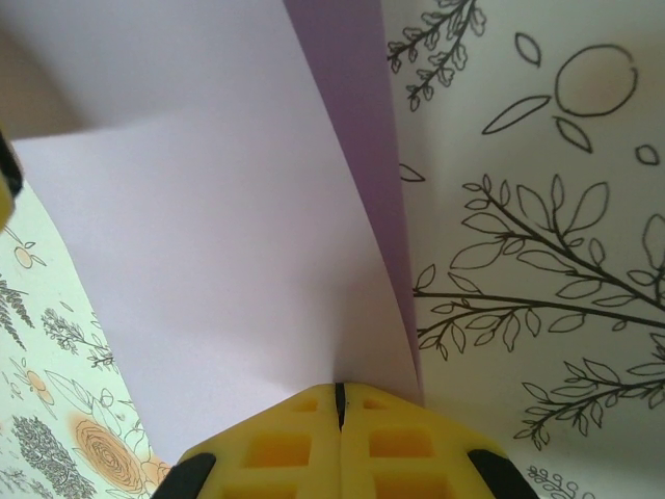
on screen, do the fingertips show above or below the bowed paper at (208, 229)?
below
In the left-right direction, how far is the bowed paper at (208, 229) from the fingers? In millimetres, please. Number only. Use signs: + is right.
-29
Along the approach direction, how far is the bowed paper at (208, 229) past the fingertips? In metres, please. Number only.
0.013
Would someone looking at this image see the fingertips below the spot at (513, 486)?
no
